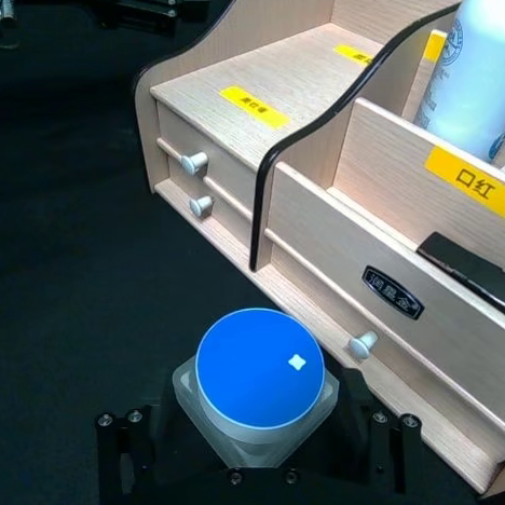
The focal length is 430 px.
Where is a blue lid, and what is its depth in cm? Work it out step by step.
Pixel: (260, 362)
Edges: (195, 368), (324, 368)
Size in the image = 324 - 195 = 129 px
True size: about 5.3 cm
Distance = focal length * true size / size in the image = 430 * 5.3 / 129 = 17.7 cm
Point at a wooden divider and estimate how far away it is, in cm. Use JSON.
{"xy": [382, 173], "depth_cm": 22.9}
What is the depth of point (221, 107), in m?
0.252
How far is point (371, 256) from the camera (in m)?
0.185
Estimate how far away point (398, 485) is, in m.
0.116
